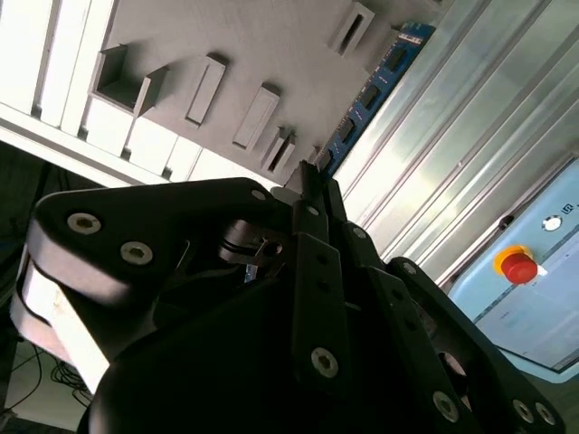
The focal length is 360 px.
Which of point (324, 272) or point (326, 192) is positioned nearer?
point (324, 272)

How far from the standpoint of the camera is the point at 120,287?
0.224ft

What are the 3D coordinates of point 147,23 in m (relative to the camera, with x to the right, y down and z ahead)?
(-0.106, -0.144, 0.267)

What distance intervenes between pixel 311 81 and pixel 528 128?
0.199 metres

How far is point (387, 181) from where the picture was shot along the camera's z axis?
342 mm

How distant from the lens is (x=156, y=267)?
0.073m

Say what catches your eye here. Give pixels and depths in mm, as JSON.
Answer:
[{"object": "red button", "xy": [517, 264], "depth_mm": 331}, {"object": "ram", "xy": [371, 90], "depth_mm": 155}]

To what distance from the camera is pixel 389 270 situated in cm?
12.5

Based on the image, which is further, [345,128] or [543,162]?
[543,162]

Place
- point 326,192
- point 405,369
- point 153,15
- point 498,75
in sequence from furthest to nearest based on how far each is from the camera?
point 498,75 → point 153,15 → point 326,192 → point 405,369

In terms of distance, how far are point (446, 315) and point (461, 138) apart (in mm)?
257

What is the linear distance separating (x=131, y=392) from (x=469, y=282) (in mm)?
379

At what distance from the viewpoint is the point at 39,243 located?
0.070 metres

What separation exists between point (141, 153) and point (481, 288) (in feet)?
1.193

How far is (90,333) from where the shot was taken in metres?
0.066

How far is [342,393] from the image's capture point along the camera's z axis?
64 millimetres

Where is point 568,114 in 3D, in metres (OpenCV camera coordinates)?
(0.245, -0.087, 0.309)

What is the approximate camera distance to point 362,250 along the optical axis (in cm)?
12.3
